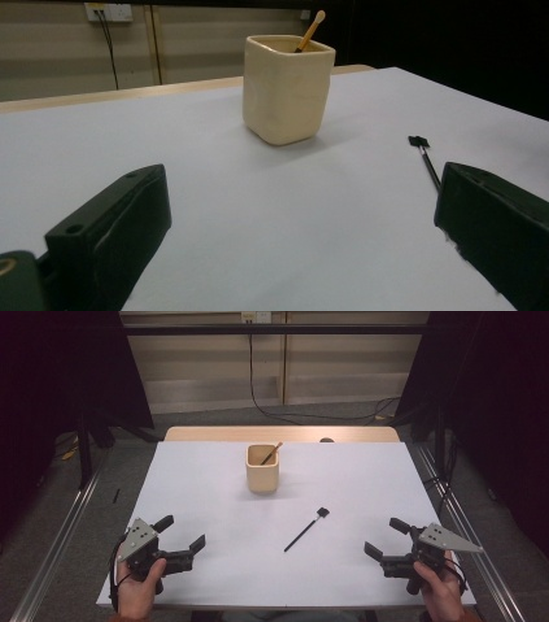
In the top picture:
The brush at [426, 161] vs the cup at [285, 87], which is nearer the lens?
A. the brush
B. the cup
B

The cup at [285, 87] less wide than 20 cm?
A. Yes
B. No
A

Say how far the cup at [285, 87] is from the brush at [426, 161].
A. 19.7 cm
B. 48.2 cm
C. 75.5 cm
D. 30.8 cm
A

